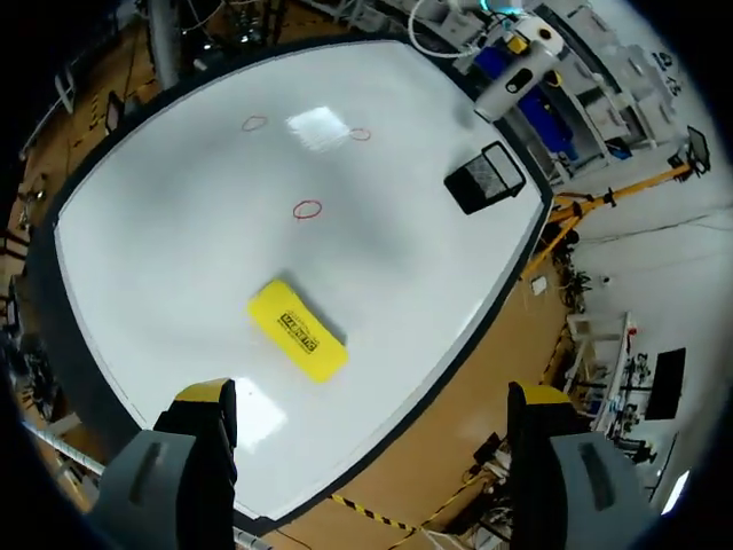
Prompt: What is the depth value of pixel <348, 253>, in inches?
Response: 11 in from the camera.

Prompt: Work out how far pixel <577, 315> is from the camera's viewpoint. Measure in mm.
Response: Estimated at 1779 mm.

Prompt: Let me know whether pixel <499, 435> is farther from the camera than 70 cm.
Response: Yep.

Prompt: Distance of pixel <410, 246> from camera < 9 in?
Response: Nope.

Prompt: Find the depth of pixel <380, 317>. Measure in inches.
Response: I'd estimate 11 in.

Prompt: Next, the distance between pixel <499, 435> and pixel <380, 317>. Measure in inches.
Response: approx 72 in

